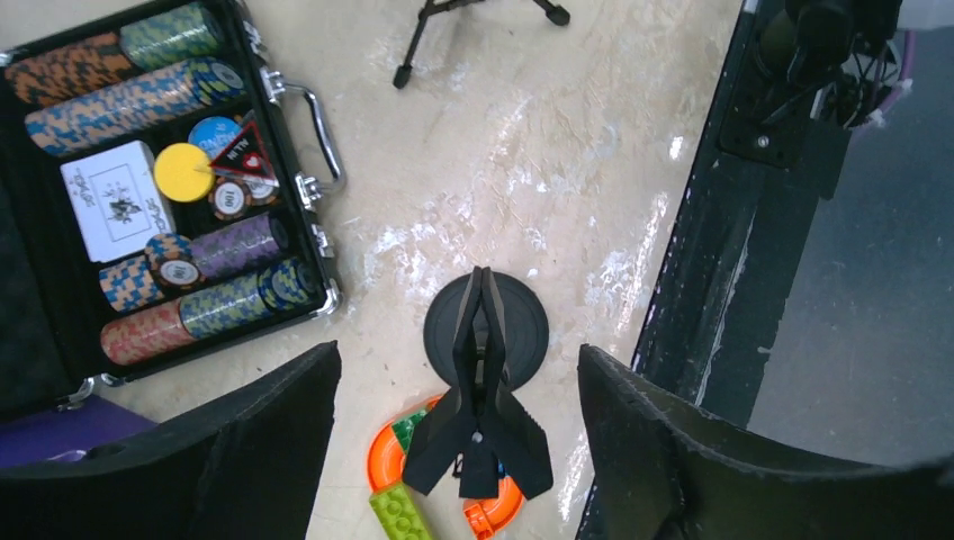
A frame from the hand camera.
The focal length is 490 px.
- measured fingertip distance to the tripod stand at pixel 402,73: 0.34 m.
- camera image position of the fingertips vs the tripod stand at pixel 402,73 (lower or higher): Lower.
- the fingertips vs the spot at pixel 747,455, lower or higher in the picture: Higher.
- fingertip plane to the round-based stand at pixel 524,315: 0.17 m.
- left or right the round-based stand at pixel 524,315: Right.
